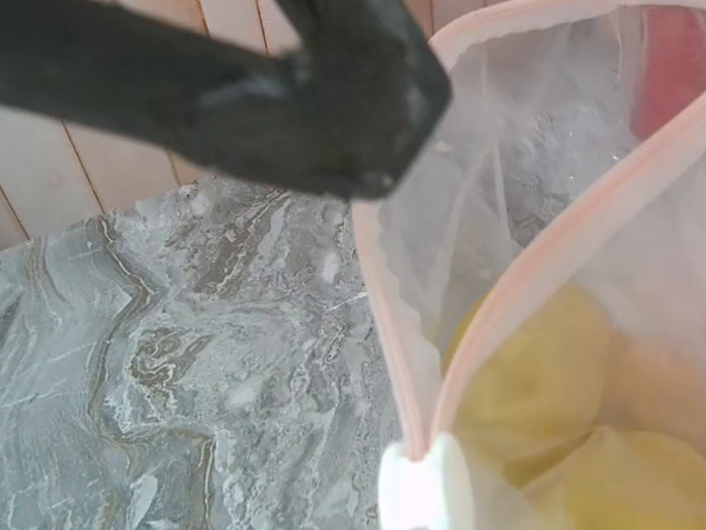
Which one is more in the foreground, the point at (365,402) or the point at (63,355)? Tell me briefly.
Answer:
The point at (365,402).
please estimate depth for the point at (311,261)
Tell me briefly.
Answer:
The camera is 18 inches from the point at (311,261).
the point at (52,175) vs the point at (56,399), which is further away
Tell me briefly.
Answer:
I think the point at (52,175).
Tell me by how much the point at (32,260) is farther from the camera than the point at (417,66). Tell me briefly.
Answer:
Roughly 18 inches.
